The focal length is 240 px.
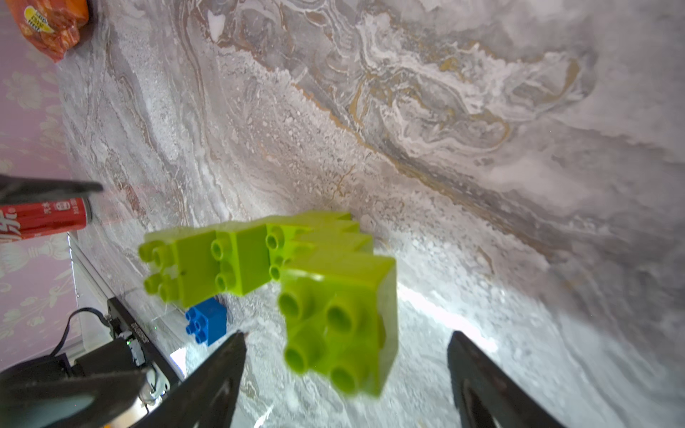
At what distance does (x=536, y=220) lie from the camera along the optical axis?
0.103 m

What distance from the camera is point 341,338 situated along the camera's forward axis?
0.206 feet

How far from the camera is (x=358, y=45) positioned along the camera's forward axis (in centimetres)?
12.9

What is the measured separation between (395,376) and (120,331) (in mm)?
469

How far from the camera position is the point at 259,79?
167 millimetres

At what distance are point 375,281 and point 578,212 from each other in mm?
94

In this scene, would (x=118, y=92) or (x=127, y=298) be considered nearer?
(x=118, y=92)

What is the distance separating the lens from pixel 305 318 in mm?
69

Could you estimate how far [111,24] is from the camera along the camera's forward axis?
256mm

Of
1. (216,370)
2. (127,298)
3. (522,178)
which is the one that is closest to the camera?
(216,370)

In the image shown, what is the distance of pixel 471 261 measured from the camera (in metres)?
0.119

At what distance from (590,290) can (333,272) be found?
11.0 centimetres

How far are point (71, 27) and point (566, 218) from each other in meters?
0.480

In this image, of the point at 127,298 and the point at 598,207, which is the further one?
the point at 127,298

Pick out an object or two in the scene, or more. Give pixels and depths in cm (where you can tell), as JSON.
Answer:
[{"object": "red can", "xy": [44, 219]}, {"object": "blurred green lego", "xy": [333, 315], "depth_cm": 6.2}]

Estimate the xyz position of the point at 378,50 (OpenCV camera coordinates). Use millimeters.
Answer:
(18, -76, 124)

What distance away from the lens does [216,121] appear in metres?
0.198

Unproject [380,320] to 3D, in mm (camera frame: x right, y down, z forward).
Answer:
(10, 27, 63)
